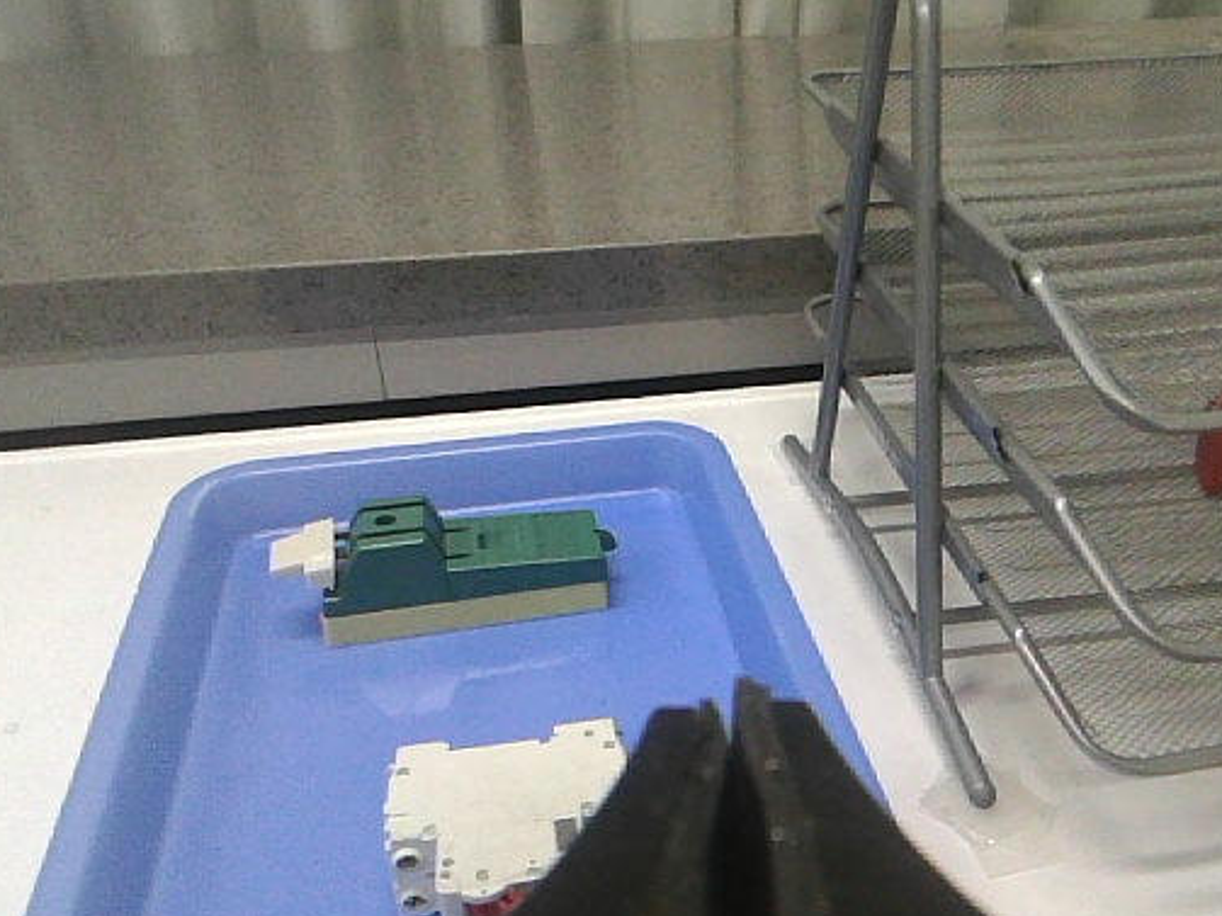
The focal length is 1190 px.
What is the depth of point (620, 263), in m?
0.678
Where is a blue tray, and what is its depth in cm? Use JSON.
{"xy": [210, 907], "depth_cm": 39.3}
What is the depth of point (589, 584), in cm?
52.4
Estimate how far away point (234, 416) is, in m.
0.690
